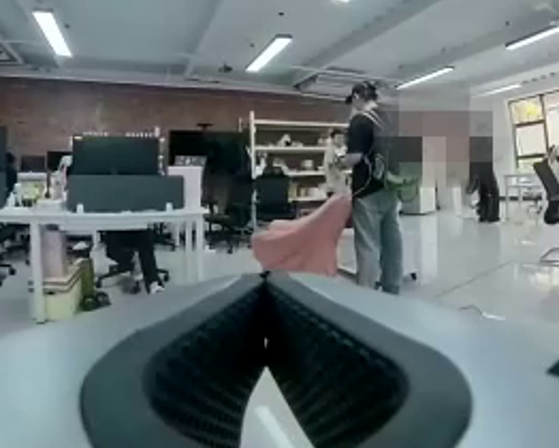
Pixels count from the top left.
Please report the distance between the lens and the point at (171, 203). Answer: 7.5 feet.
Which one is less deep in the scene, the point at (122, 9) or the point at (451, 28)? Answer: The point at (122, 9).
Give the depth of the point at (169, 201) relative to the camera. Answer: 7.5 feet.
